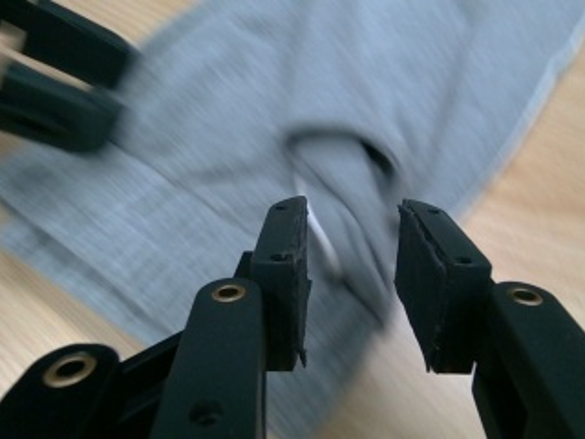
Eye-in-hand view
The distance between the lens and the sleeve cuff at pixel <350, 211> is 17 cm.
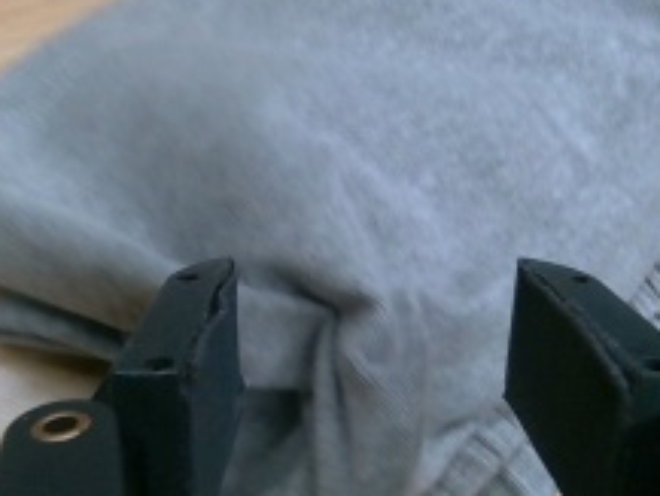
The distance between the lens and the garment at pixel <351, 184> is 12 cm.
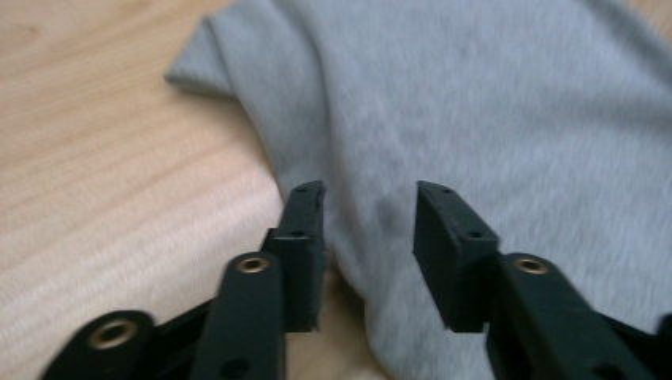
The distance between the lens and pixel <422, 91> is 16 cm.
